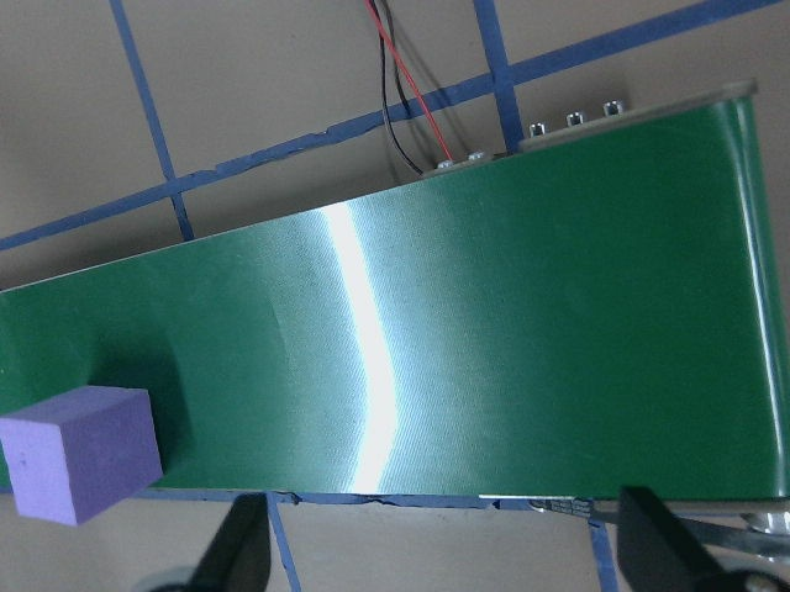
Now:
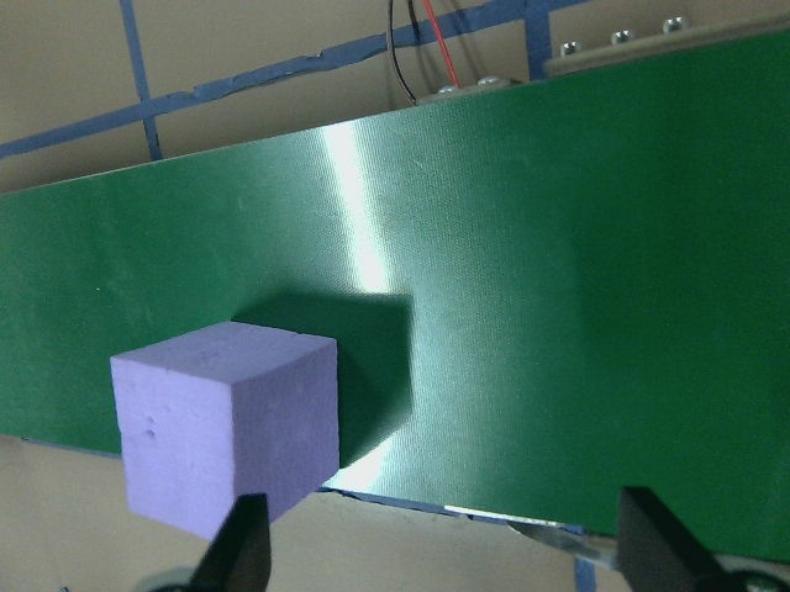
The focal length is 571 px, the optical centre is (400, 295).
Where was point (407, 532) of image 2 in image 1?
[443, 528]
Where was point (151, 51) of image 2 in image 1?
[173, 138]
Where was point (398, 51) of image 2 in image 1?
[393, 124]
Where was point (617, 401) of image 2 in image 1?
[606, 392]
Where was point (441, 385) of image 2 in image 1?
[465, 396]
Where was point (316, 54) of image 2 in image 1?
[322, 132]
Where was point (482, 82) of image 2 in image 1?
[470, 156]
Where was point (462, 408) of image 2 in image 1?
[484, 413]
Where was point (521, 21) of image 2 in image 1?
[491, 95]
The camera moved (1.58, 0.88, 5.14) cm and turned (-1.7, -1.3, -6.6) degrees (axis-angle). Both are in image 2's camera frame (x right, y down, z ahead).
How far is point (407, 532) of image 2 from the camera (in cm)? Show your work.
Same point in image 1: (443, 528)
Lens distortion: small
Corrected for the turn = (443, 528) rotated by (1.7, 1.3, 6.6) degrees = (430, 513)
Disparity in x = 430 - 407 = 23 px
Pixels from centre = 430 - 400 = 30 px
Depth = (focal length * move right - pixels from centre * move ahead) / disparity = (571 * 1.58 - 30 * 5.14) / 23 = (902.18 - 154.2) / 23 = 747.98 / 23 = 32.5 cm
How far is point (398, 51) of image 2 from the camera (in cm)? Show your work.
Same point in image 1: (393, 124)
Lens distortion: small
Corrected for the turn = (393, 124) rotated by (1.7, 1.3, 6.6) degrees = (427, 106)
Disparity in y = 106 - 51 = 55 px
Pixels from centre = 106 - 295 = -189 px
Depth = (focal length * move down - pixels from centre * move ahead) / disparity = (571 * 0.88 - (-189) * 5.14) / 55 = (502.48 - (-971.46)) / 55 = 1473.94 / 55 = 26.8 cm
